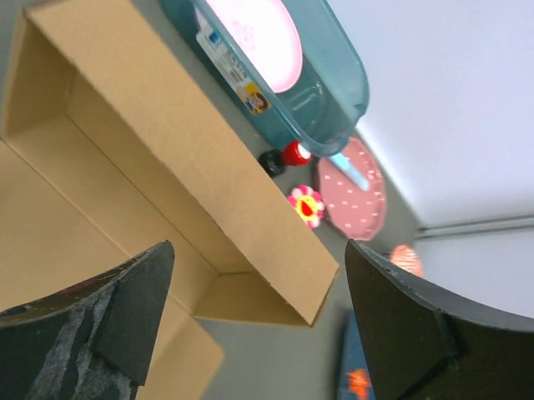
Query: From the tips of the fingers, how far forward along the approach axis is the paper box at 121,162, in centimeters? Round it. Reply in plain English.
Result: Roughly 17 cm ahead of the tips.
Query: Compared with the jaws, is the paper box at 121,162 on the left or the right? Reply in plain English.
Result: Left for the paper box at 121,162.
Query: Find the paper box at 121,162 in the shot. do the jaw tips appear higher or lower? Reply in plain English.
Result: In the shot, the jaw tips appear lower than the paper box at 121,162.
